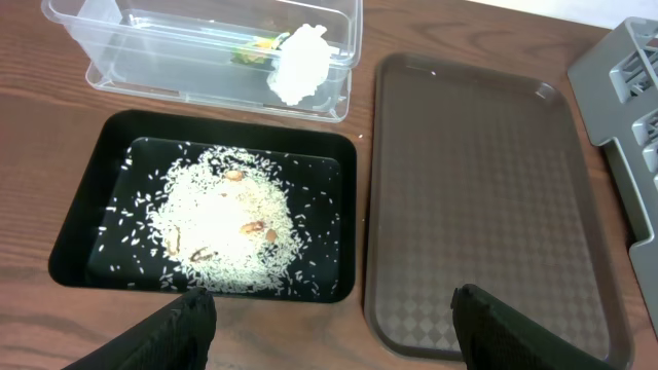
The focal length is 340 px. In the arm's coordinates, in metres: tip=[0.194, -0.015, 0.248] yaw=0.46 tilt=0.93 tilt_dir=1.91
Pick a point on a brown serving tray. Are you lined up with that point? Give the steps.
Brown serving tray: pixel (485, 219)
Spot straight below the gripper: (284, 335)
Gap right in the image ≈ 0.237 m
Gap up in the image ≈ 0.136 m
Image right, in the arm's axes = (cos(yaw), sin(yaw)) = (cos(0.46), sin(0.46)) = (0.896, 0.444)
Image up, in the arm's axes = (-sin(yaw), cos(yaw)) = (-0.444, 0.896)
Move = gap right · image right + gap up · image up = 0.237 · (0.896, 0.444) + 0.136 · (-0.444, 0.896) = (0.152, 0.227) m
Goal = tip + move = (0.194, -0.015) + (0.152, 0.227) = (0.346, 0.212) m
Distance to move = √(0.152² + 0.227²) = 0.273 m
Lined up (within 0.02 m)? 0.273 ≥ 0.02, so no
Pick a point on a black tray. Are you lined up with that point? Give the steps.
Black tray: pixel (316, 154)
Spot straight below the gripper: (284, 335)
Gap right in the image ≈ 0.023 m
Gap up in the image ≈ 0.204 m
Image right, in the arm's axes = (cos(yaw), sin(yaw)) = (cos(0.46), sin(0.46)) = (0.896, 0.444)
Image up, in the arm's axes = (-sin(yaw), cos(yaw)) = (-0.444, 0.896)
Move = gap right · image right + gap up · image up = 0.023 · (0.896, 0.444) + 0.204 · (-0.444, 0.896) = (-0.070, 0.193) m
Goal = tip + move = (0.194, -0.015) + (-0.070, 0.193) = (0.124, 0.178) m
Distance to move = √((-0.070)² + 0.193²) = 0.205 m
Lined up (within 0.02 m)? 0.205 ≥ 0.02, so no
